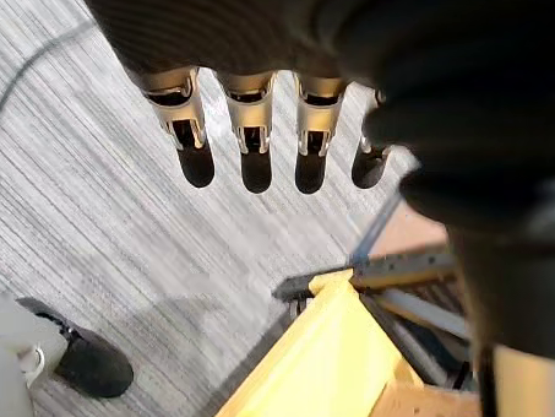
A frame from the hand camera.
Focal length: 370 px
From the lens, the floor at (61,185) is about 55.6 cm away.
From the viewpoint of this photo, pixel (186,340) is 58.3 cm away.
Along the camera's viewing axis, pixel (249,58) is 8.1 cm out.
Of pixel (43,113) and pixel (63,407), the more remote from the camera is pixel (43,113).
The distance separating the floor at (61,185) and pixel (119,368) is roughly 28.3 cm.
The estimated distance from pixel (186,340) to pixel (63,407) is 18.8 cm.
Along the camera's viewing axis, pixel (119,368) is 51.4 cm out.
